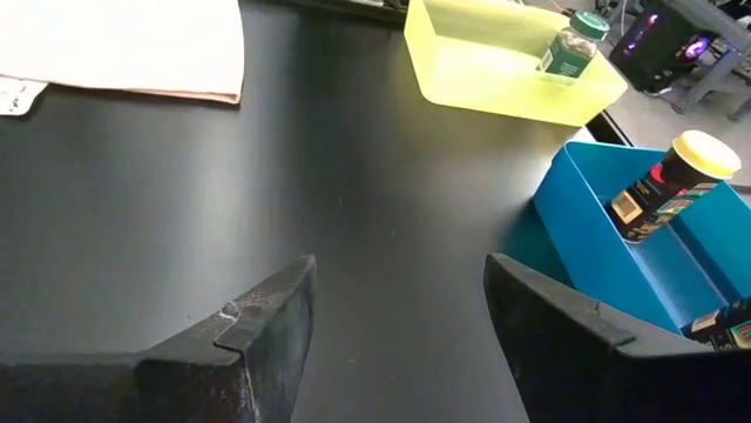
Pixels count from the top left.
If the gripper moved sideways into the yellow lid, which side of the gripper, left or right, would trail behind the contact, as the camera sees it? left
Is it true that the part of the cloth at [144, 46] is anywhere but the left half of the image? no
